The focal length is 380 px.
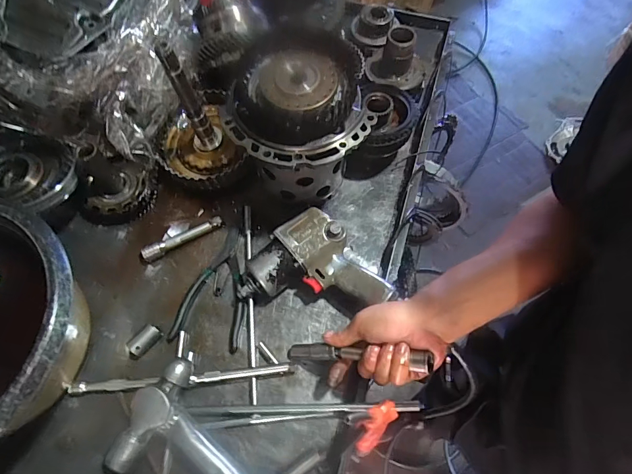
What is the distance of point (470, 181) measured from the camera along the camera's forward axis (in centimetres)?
160.7

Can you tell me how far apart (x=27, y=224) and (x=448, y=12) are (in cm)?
212.8

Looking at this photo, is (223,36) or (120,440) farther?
(223,36)

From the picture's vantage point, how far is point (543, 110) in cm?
176.2

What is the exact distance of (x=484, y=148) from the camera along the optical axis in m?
1.71

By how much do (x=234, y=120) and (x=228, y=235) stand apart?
17.1 centimetres

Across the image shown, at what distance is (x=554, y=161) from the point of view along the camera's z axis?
1.71 meters

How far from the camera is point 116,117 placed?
544 millimetres

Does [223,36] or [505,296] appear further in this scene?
[223,36]

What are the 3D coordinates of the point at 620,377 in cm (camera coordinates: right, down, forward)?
(19.3, 8.9, 24.3)

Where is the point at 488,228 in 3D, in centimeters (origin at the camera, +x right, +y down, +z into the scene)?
(65.8, -3.1, 146.3)

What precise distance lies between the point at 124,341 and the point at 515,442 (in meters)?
0.49

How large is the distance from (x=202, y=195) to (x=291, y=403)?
13.82 inches

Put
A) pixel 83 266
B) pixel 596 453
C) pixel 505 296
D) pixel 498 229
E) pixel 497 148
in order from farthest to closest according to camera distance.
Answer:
pixel 497 148, pixel 498 229, pixel 83 266, pixel 505 296, pixel 596 453

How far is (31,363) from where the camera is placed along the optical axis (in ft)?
1.24

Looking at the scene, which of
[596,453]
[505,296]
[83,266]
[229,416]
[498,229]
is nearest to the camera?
[596,453]

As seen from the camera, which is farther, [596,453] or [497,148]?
[497,148]

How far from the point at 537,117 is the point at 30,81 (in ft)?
6.22

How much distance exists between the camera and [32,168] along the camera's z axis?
1.918ft

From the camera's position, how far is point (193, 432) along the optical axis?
17.31 inches

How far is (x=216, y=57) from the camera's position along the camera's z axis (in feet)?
2.01

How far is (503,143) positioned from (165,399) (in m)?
1.74

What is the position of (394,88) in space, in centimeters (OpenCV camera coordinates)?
(12.9, -24.4, 63.0)
